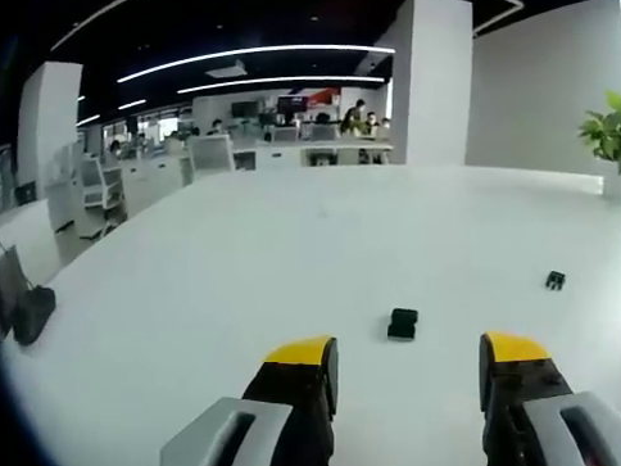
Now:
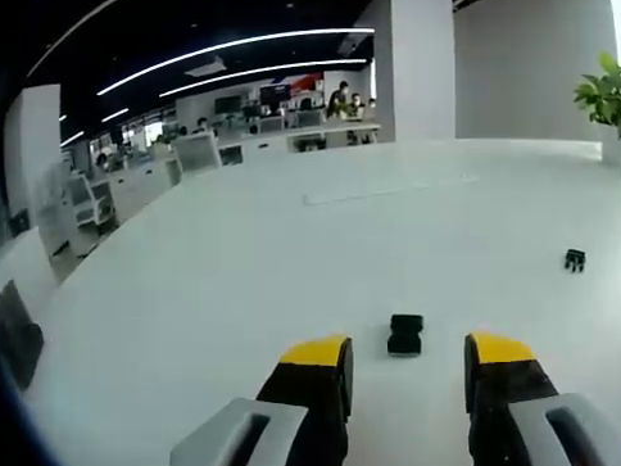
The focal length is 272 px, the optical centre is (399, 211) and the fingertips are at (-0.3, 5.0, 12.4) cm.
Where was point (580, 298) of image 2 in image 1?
[558, 314]
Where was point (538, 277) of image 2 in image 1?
[521, 292]
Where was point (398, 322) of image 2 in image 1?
[397, 315]
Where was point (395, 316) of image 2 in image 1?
[396, 309]
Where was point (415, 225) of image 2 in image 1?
[417, 239]
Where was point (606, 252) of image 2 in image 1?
[589, 277]
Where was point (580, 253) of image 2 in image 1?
[561, 275]
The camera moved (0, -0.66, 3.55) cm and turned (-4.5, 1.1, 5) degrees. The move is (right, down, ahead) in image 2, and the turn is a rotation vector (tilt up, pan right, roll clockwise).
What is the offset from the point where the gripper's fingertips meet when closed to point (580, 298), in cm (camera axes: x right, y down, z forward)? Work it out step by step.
In image 1: (558, 314)
Lens distortion: too large to triangulate
Depth: about 16.3 cm
Right of the camera: about 13.6 cm
Down from the camera: about 6.5 cm
From the fingertips = (right, down, depth) - fingertips = (13.6, 6.5, 16.3) - (-0.3, 5.0, 12.4) = (13.9, 1.5, 3.9) cm
If I closed now, would that point be between the fingertips? no
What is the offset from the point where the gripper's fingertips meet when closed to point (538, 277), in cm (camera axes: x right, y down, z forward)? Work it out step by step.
In image 1: (521, 292)
Lens distortion: too large to triangulate
Depth: about 19.4 cm
Right of the camera: about 11.2 cm
Down from the camera: about 5.3 cm
From the fingertips = (right, down, depth) - fingertips = (11.2, 5.3, 19.4) - (-0.3, 5.0, 12.4) = (11.5, 0.3, 7.0) cm
If I closed now, would that point be between the fingertips? no
